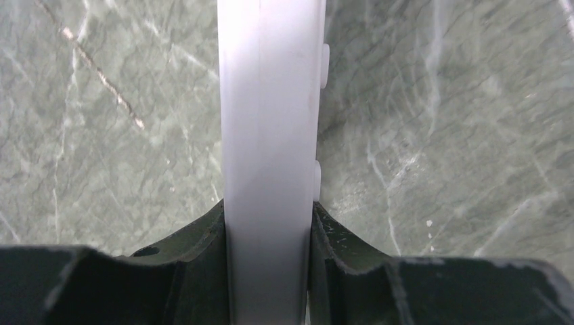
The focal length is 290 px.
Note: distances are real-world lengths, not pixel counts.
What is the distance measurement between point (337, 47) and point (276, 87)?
77 millimetres

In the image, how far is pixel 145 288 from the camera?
0.161 feet

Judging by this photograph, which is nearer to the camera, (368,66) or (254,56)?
(254,56)

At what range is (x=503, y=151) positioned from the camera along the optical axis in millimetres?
159

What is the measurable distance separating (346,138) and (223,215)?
96mm

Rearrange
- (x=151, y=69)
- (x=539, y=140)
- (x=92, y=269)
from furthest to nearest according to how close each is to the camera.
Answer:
(x=151, y=69)
(x=539, y=140)
(x=92, y=269)

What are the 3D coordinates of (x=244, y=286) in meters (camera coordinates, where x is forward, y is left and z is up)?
(0.106, 0.015, -0.044)

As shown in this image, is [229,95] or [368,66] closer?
[229,95]

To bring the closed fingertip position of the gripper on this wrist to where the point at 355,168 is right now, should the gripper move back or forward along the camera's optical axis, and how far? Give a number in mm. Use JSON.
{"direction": "forward", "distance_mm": 32}

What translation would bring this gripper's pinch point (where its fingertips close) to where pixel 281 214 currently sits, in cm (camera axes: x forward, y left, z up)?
(-4.9, -0.5, 0.0)

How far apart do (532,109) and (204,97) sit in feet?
0.596

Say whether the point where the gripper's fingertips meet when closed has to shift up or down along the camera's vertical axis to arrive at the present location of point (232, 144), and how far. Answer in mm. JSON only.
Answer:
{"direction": "up", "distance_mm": 24}

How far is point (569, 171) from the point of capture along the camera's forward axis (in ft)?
0.512

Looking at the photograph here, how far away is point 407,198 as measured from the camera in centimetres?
18.3

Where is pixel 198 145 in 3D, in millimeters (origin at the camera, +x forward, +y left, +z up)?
(199, 60, 13)

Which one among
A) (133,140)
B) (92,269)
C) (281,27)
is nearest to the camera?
(92,269)

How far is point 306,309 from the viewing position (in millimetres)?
123

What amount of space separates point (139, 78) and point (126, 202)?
0.342ft

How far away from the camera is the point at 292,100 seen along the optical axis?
0.096 m

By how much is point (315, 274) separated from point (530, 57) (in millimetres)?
145

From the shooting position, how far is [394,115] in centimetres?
16.3

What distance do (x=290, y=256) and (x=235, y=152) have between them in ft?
0.136

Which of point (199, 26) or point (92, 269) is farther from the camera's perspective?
point (199, 26)

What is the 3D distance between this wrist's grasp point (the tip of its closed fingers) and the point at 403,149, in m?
0.082

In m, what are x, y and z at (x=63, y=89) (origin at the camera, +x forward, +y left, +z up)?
(0.204, 0.157, 0.053)

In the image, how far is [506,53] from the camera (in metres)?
0.140

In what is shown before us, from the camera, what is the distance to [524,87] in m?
0.144
